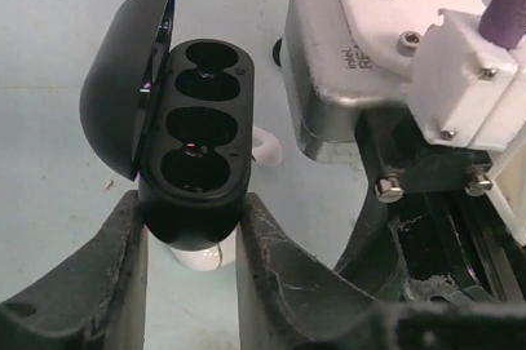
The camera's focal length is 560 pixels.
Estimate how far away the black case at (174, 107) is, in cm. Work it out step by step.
Actual size ≈ 5.2 cm
Opposite edges: (113, 19), (242, 205)
Apparent size = √((242 - 113)² + (205 - 19)²) = 226 px
Distance = focal length · actual size / apparent size = 560 · 5.2 / 226 = 12.9 cm
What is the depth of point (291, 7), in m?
0.132
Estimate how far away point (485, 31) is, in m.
0.091
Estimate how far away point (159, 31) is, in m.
0.133
